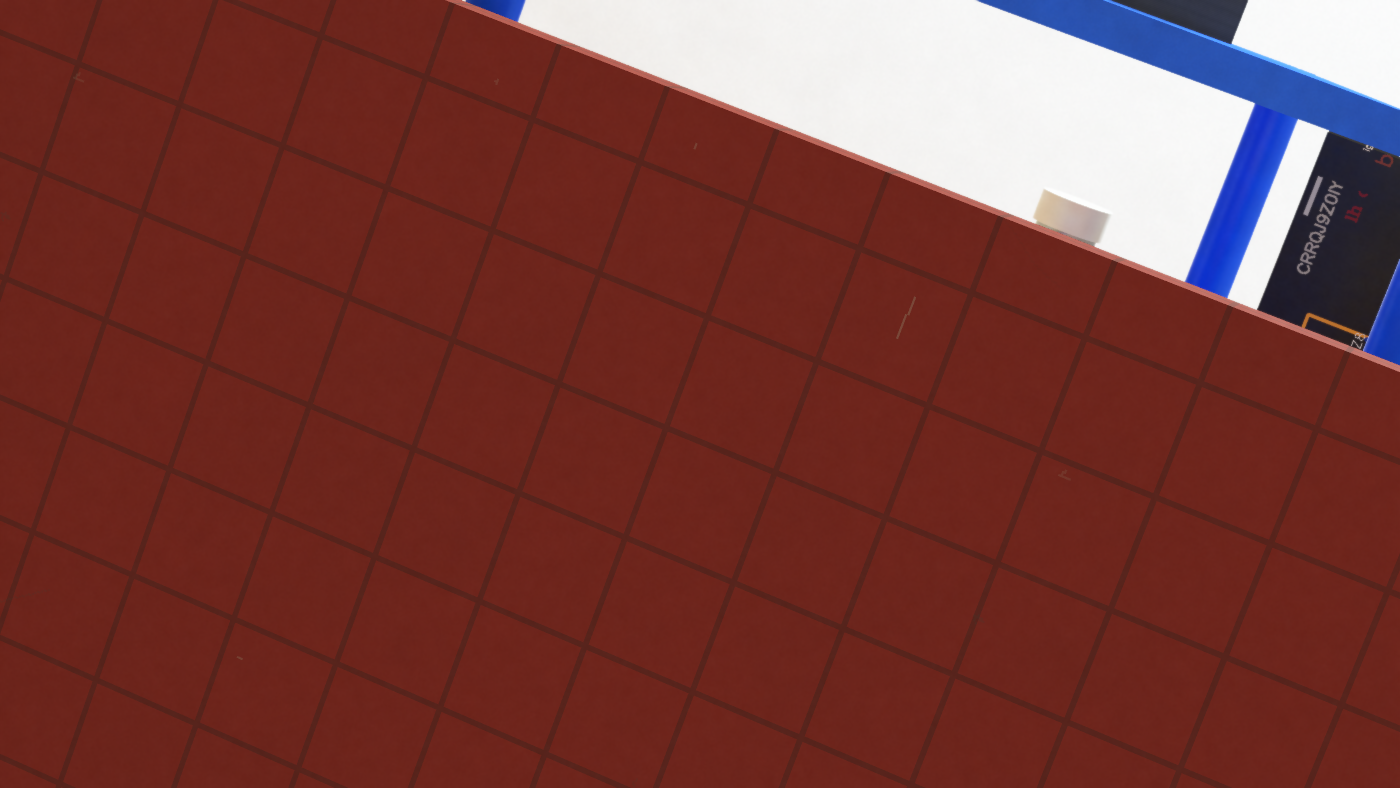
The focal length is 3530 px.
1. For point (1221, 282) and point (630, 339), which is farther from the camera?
point (1221, 282)
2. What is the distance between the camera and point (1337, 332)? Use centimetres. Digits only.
132.6
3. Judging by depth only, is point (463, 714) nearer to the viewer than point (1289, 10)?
Yes.
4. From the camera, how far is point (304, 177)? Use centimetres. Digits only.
89.3
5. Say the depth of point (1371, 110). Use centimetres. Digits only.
102.1
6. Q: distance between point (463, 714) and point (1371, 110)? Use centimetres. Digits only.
32.8
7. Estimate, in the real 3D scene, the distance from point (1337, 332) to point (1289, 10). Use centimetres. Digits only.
280.8
